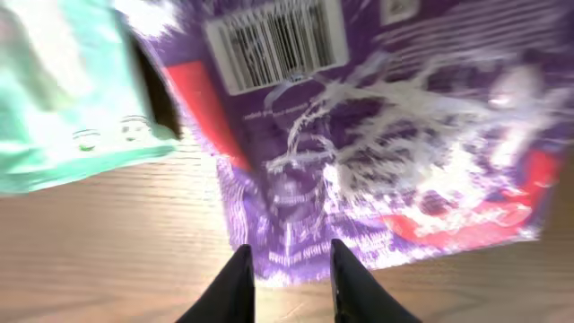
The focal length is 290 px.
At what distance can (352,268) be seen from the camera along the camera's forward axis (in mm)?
77

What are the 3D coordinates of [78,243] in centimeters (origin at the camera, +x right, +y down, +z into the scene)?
(-12.6, 5.1, 17.6)

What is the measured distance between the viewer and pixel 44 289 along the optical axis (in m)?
0.195

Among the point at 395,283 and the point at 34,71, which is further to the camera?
the point at 395,283

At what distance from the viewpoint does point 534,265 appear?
0.213 meters

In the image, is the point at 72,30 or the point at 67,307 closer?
the point at 72,30

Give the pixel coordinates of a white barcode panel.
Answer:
(275, 44)

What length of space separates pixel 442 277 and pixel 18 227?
0.280m

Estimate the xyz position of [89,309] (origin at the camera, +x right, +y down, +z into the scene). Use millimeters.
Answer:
(-141, 107, 208)

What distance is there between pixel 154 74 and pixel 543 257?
280mm

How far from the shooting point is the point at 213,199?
0.165m

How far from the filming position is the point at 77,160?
106 millimetres

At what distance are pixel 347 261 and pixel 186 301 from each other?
0.568 ft

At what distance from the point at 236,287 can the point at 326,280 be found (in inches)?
5.87

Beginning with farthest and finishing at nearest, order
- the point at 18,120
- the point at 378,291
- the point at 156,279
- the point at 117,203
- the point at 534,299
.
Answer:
1. the point at 534,299
2. the point at 156,279
3. the point at 117,203
4. the point at 18,120
5. the point at 378,291

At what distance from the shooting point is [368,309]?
0.062 meters

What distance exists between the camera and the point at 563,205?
18.5 centimetres

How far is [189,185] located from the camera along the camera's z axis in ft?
0.521
